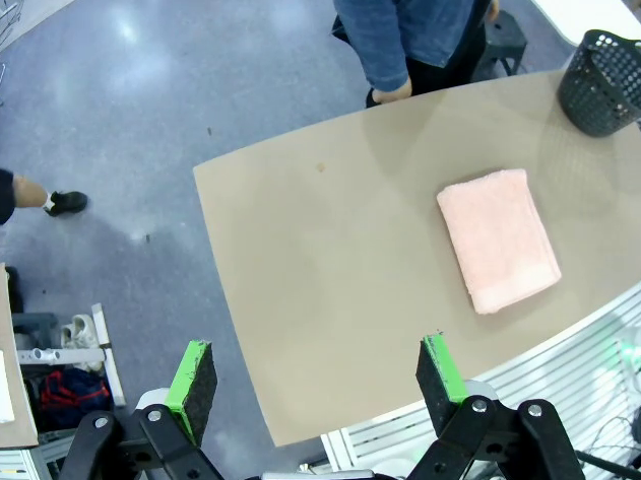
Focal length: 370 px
The depth of the spot at (283,158) is 76 centimetres.
The depth of the spot at (57,206) is 163 centimetres.
The depth of the spot at (117,195) is 173 centimetres.
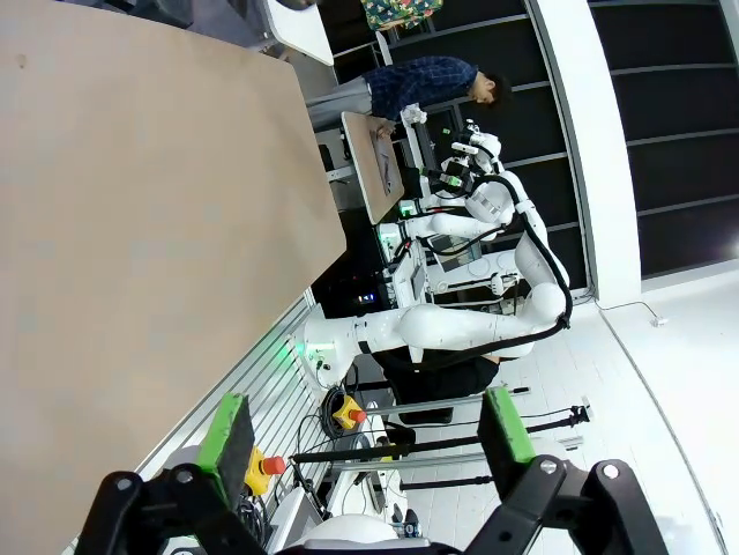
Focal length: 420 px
The depth of the spot at (147,194) is 51 centimetres.
The depth of the spot at (644,272) is 419 centimetres.
The depth of the spot at (658,209) is 394 centimetres.
